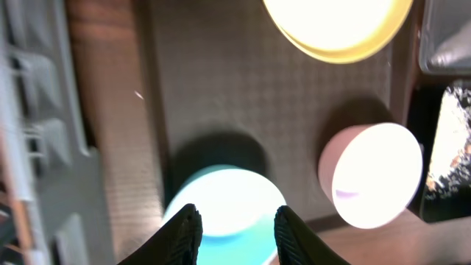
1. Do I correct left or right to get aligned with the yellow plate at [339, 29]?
Right
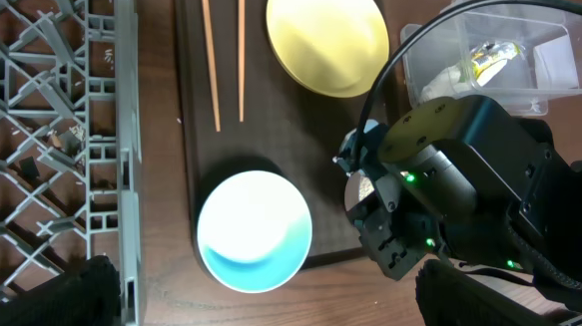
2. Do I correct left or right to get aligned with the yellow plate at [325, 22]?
Right
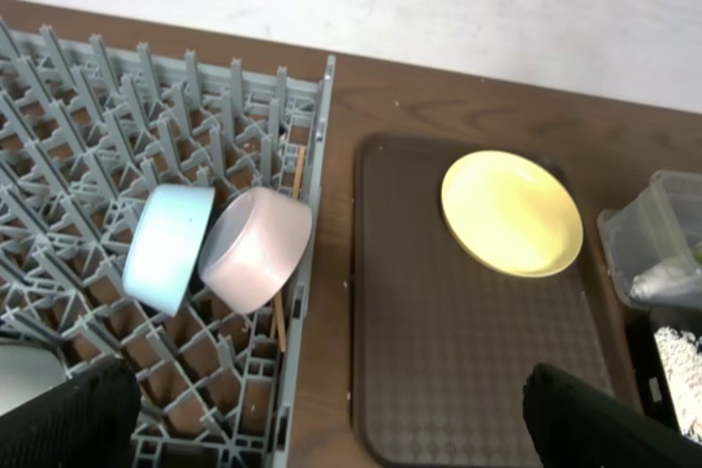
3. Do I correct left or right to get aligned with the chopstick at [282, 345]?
Left
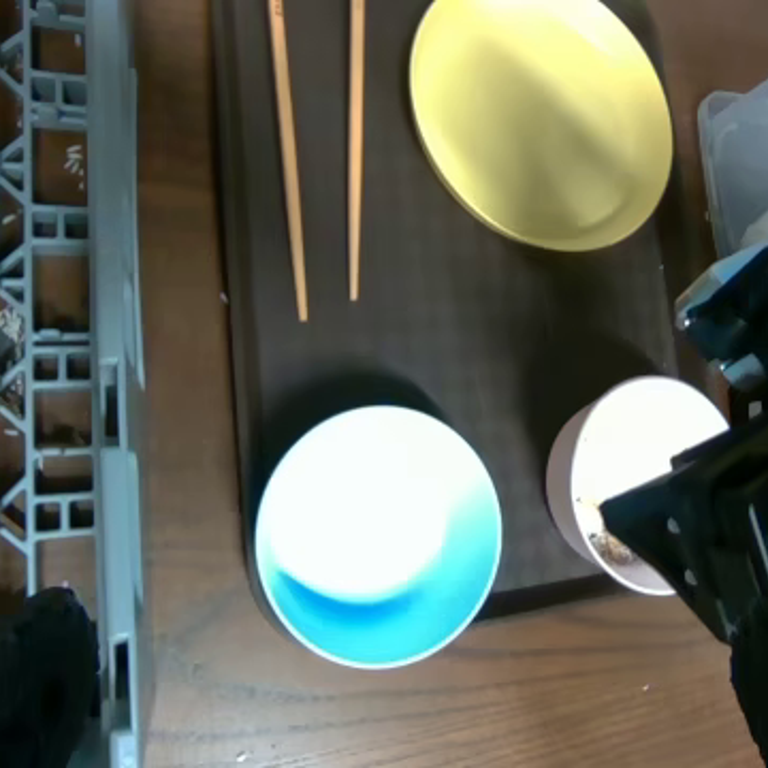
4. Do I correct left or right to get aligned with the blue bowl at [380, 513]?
Left
